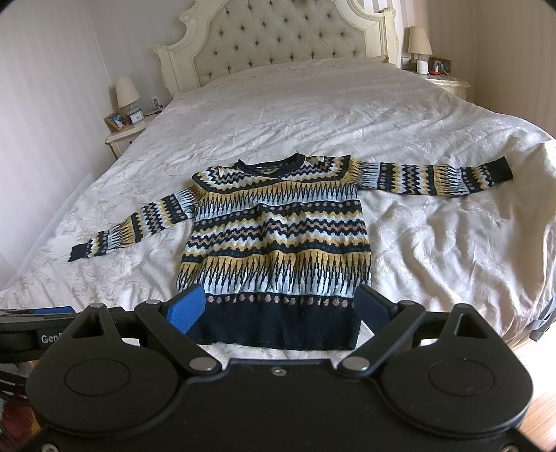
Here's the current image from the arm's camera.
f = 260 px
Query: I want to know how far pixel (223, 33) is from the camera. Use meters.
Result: 1.407 m
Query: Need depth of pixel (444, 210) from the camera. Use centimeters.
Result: 49.2 cm
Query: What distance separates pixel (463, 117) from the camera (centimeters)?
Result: 75.9 cm
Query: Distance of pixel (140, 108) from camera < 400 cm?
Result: yes
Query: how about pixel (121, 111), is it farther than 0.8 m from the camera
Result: yes
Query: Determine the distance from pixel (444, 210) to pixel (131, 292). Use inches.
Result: 27.7 in
